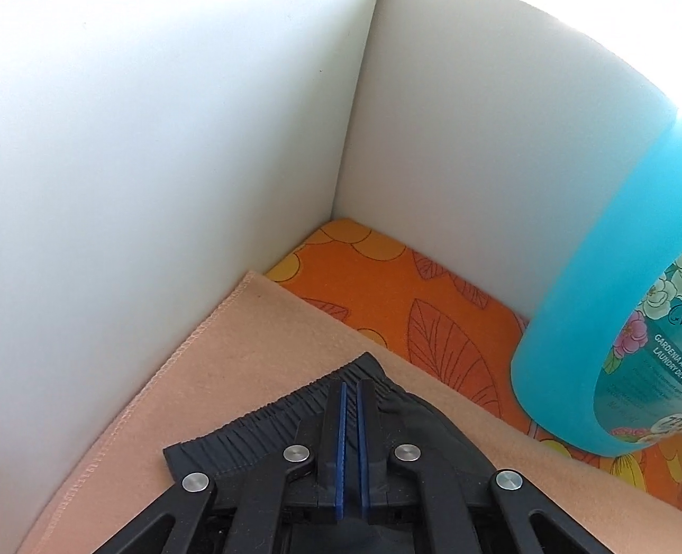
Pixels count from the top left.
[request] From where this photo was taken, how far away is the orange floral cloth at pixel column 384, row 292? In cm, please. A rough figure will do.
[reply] 23
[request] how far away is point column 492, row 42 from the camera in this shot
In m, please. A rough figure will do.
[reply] 0.14
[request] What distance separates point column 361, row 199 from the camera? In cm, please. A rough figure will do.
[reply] 26
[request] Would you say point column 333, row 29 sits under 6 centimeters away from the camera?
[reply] nope
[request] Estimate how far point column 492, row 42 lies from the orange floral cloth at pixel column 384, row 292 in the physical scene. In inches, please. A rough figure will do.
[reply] 7
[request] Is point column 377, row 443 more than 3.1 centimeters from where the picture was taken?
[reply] yep
